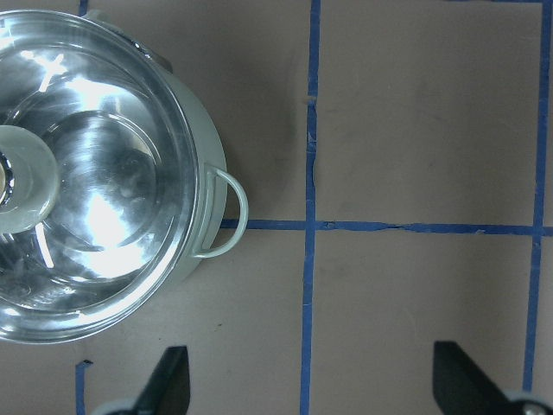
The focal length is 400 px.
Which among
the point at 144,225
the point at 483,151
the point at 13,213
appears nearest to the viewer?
the point at 13,213

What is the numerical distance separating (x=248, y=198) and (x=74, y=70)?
19.3 cm

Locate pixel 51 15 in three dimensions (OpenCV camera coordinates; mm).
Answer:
(-165, -135, 284)

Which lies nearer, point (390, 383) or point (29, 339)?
point (29, 339)

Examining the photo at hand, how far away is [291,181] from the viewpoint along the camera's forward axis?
0.415 meters

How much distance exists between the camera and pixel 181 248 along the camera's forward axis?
29.7 cm

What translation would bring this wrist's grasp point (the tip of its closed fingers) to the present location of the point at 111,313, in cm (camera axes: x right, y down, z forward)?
(-13.9, 2.2, 14.2)

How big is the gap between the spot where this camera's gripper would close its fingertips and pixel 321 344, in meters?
0.279

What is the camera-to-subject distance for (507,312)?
1.364ft

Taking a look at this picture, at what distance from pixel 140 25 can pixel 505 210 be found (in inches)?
16.61

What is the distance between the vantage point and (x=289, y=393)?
1.399ft

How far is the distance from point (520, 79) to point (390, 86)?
5.20 inches

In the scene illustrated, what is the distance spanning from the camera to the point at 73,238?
363mm

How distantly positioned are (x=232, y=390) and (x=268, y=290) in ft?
0.378

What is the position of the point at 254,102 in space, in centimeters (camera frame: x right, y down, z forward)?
(-2.8, -10.6, 41.2)

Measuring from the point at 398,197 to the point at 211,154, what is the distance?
0.658ft

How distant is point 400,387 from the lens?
423 mm

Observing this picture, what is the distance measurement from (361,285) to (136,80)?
0.288 m

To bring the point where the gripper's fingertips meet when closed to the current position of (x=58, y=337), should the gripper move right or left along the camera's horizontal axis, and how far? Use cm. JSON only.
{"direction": "left", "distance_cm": 18.2}

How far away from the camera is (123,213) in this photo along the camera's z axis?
0.366 metres

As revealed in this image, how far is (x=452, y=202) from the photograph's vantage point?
0.412 metres

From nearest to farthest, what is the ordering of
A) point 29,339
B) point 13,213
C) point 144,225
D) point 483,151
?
point 13,213 < point 29,339 < point 144,225 < point 483,151

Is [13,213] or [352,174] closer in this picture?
[13,213]

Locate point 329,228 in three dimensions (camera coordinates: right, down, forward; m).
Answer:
(0.050, 0.025, 0.417)

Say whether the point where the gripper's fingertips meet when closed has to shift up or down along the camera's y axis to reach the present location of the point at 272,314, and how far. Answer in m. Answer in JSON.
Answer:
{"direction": "down", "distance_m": 0.056}

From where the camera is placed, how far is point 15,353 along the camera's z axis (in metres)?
0.433

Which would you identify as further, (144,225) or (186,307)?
(186,307)
